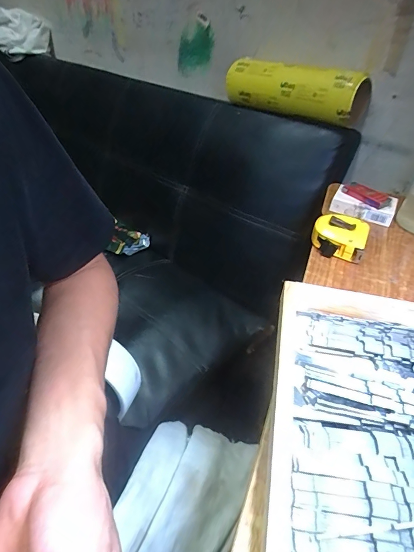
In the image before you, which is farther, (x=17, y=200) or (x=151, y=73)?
(x=151, y=73)

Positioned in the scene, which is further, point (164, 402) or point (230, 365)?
point (230, 365)

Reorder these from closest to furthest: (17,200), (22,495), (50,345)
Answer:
(22,495)
(17,200)
(50,345)

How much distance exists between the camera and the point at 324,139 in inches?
29.77

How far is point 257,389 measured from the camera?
2.705 ft

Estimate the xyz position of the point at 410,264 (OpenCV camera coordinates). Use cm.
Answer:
(26.3, -1.5, 44.8)

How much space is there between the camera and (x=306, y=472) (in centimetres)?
23.3

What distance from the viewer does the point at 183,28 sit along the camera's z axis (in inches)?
40.07

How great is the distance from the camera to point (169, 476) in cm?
41.4

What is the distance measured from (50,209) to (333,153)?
625mm

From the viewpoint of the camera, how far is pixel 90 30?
4.180 ft

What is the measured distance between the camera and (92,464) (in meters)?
0.234

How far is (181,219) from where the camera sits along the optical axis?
3.356 ft

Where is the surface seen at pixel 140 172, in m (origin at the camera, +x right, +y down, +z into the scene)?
(-0.201, -0.311, 1.044)

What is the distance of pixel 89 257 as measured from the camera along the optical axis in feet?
1.204

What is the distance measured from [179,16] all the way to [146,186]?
19.41 inches

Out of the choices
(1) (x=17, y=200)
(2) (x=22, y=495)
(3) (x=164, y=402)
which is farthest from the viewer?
(3) (x=164, y=402)

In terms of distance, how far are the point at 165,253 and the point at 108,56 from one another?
2.525ft

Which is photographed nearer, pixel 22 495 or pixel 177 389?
pixel 22 495

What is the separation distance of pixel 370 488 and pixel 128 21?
1383 millimetres

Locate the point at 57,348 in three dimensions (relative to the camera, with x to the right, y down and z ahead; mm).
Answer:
(-134, 65, 311)

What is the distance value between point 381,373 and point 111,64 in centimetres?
136.9

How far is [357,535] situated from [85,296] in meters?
0.285
